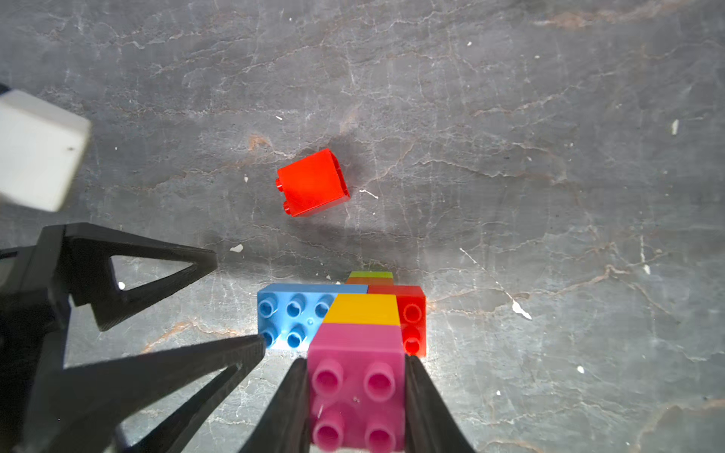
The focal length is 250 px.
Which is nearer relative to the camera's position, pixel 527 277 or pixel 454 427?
pixel 454 427

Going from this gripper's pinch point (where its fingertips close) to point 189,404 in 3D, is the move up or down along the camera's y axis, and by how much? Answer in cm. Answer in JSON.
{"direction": "down", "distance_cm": 2.8}

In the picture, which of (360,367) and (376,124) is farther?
(376,124)

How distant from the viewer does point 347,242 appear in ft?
0.65

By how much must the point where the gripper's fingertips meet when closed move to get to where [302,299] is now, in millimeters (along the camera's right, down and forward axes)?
(-30, -12, 48)

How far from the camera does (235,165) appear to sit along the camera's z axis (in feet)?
0.68

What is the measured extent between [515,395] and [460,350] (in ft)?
0.16

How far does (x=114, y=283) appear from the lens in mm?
163

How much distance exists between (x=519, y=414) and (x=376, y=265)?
14.4 cm

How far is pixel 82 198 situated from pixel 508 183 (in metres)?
0.36

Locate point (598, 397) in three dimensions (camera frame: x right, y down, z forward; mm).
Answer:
(171, 112, 177)

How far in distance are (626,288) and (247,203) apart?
28.2 cm

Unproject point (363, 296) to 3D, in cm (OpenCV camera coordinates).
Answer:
(0.4, 3.4, 13.0)

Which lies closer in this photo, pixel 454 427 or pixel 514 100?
pixel 454 427

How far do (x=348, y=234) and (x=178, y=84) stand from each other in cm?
18.6

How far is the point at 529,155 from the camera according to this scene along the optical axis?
18.0cm

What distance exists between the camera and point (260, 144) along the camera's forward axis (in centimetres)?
20.5

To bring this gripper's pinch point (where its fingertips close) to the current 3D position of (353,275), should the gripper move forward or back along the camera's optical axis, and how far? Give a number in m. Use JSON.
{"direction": "forward", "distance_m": 0.088}

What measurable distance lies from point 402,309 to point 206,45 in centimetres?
24.5

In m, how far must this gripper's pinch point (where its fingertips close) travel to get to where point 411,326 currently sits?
0.05

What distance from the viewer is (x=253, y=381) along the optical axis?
21.0 cm

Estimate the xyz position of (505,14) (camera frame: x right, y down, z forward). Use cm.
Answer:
(10.7, -13.9, 18.0)

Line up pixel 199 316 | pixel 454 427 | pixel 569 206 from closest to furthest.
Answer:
pixel 454 427, pixel 569 206, pixel 199 316

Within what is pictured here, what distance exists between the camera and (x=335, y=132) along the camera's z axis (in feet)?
0.65

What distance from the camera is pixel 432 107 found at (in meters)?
0.19

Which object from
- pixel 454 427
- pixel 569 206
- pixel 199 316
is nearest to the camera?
pixel 454 427

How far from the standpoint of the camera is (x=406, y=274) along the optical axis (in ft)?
0.63
